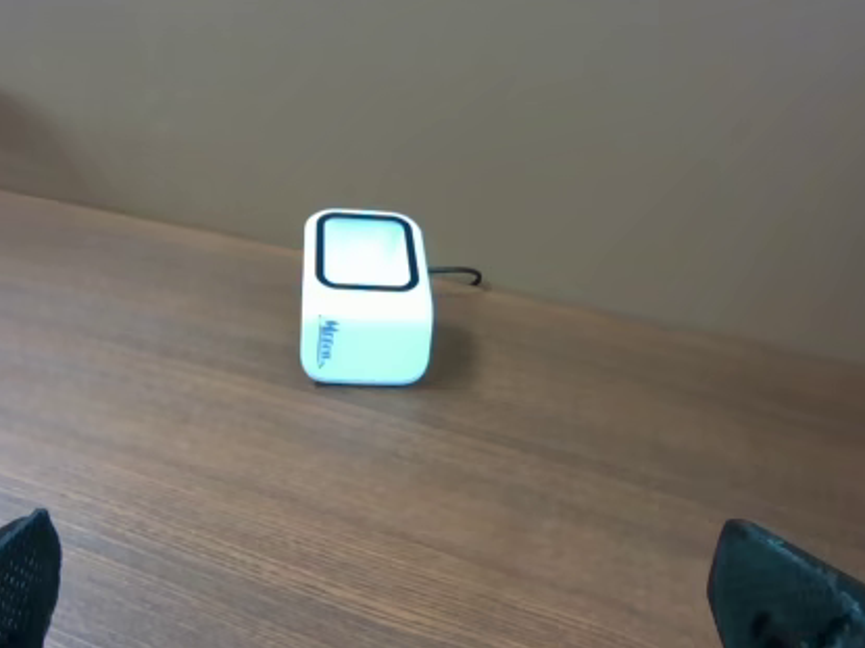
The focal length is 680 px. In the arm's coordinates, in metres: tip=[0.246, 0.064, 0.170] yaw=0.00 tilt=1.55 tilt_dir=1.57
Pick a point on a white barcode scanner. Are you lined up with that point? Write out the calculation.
White barcode scanner: pixel (365, 336)
Where the gripper would land if it went straight down: below the picture
Error right in the picture ≈ 0.000 m
Error up in the picture ≈ 0.330 m
Picture right, in the arm's axes = (cos(yaw), sin(yaw)) = (cos(0.00), sin(0.00)) = (1.000, 0.000)
Picture up, in the arm's axes = (-sin(yaw), cos(yaw)) = (0.000, 1.000)
Move = error right × picture right + error up × picture up = 0.000 × (1.000, 0.000) + 0.330 × (0.000, 1.000) = (0.000, 0.330) m
New position = tip + move = (0.246, 0.064) + (0.000, 0.330) = (0.246, 0.394) m
Distance to move = √(0.000² + 0.330²) = 0.330 m
Lined up (within 0.02 m)? 0.330 ≥ 0.02, so no
